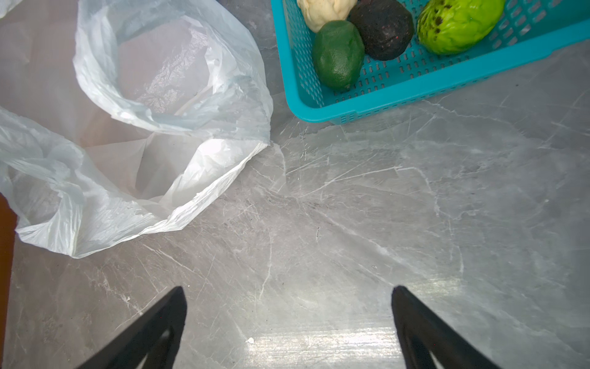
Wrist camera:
What's the straight distance from point column 418, row 317 over to point column 327, row 29?
A. 21 centimeters
B. 41 centimeters
C. 57 centimeters
D. 29 centimeters
=> D. 29 centimeters
Verify: point column 281, row 37 has smaller depth from the camera than point column 418, row 317.
A. Yes
B. No
=> B. No
What is the depth value of point column 461, row 330?
A. 34 centimeters
B. 22 centimeters
=> B. 22 centimeters
